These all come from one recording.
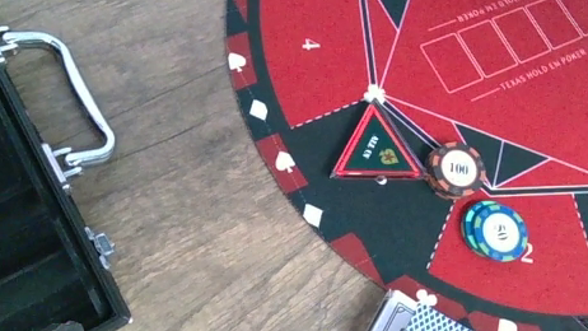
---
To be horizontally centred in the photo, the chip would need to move left.
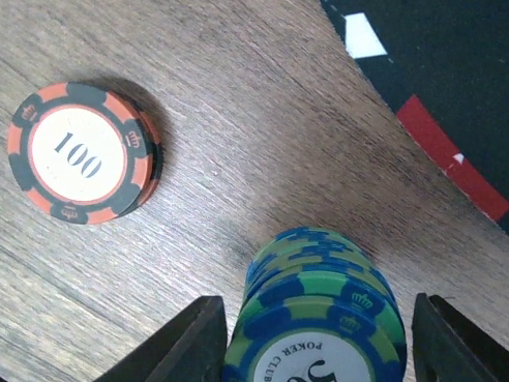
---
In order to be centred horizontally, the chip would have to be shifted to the right.
